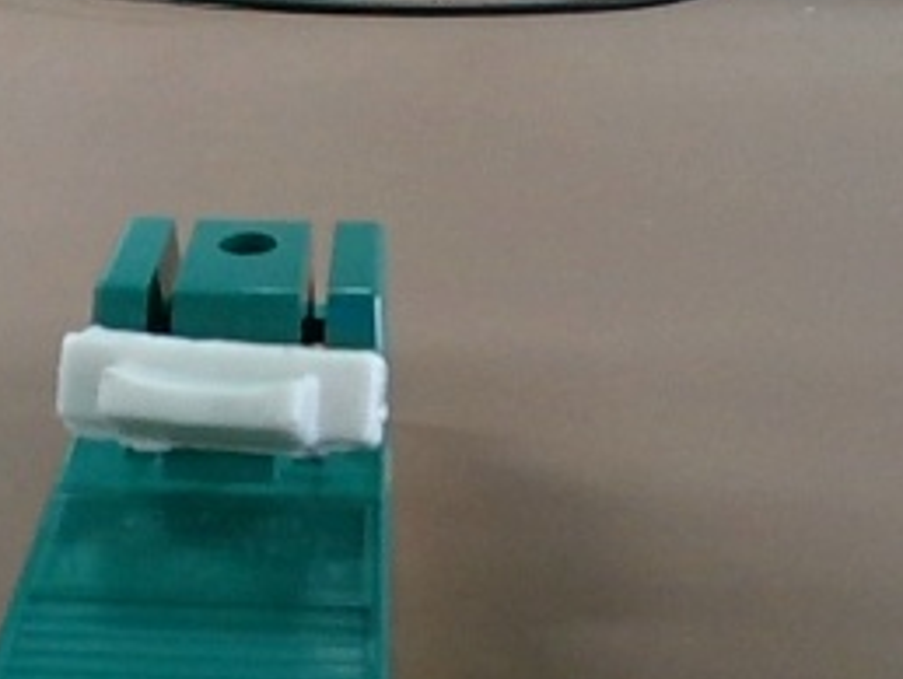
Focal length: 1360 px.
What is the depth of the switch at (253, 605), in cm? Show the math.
Actual size ≈ 4.3 cm
Edges: (8, 602), (389, 608)
Size in pixels = √((389 − 8)² + (608 − 602)²) = 381 px
Distance from the camera = focal length × actual size ÷ size in pixels = 1360 × 4.3 ÷ 381 = 15.3 cm
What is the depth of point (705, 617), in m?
0.20
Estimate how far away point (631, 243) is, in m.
0.33
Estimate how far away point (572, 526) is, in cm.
21.9
